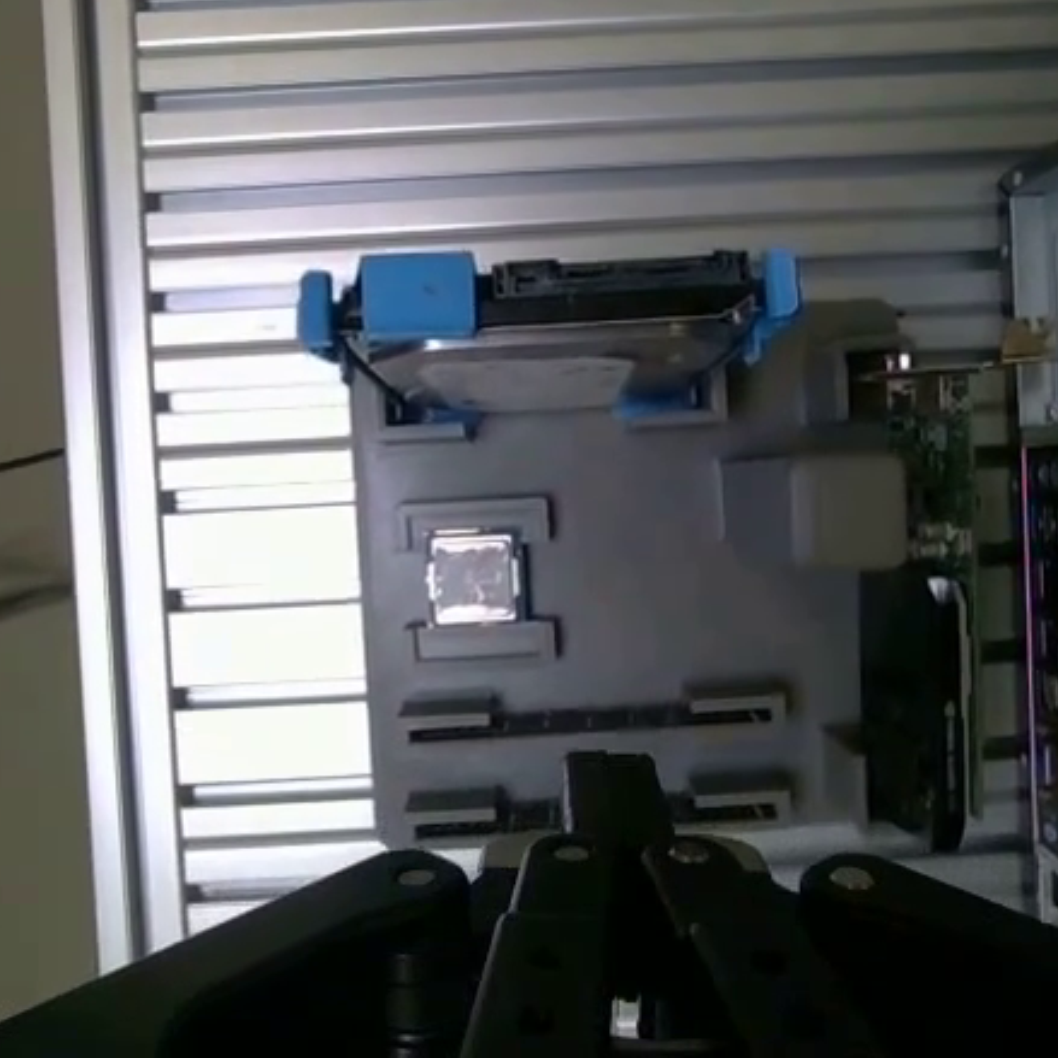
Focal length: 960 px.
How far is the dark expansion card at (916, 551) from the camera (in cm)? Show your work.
Physical span ~ 15.2 cm
Edges: (910, 375), (928, 837)
Span in pixels = sqrt((928 - 910)**2 + (837 - 375)**2) = 462 px
Depth = focal length * physical span / span in pixels = 960 * 15.2 / 462 = 31.6 cm
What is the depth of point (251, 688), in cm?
38.1
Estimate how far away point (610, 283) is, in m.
0.224
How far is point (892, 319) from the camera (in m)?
0.377
